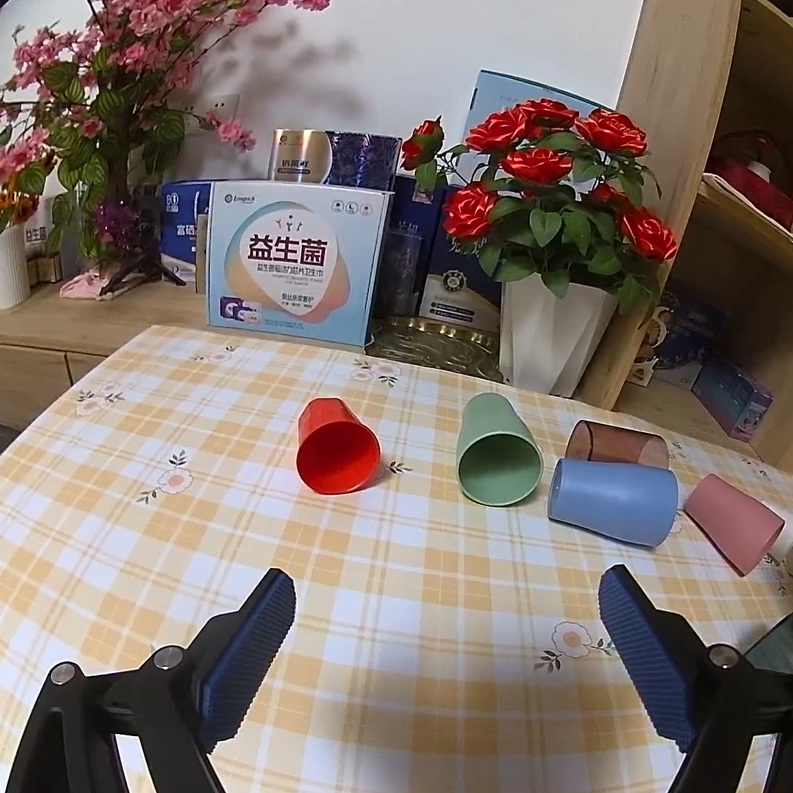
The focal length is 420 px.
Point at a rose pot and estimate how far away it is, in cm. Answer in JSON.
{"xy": [551, 337], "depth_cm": 52.9}
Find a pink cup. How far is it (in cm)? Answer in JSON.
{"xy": [739, 523], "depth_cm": 34.6}
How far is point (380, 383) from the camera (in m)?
0.488
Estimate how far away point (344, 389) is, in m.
0.461
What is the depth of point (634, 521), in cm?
32.4
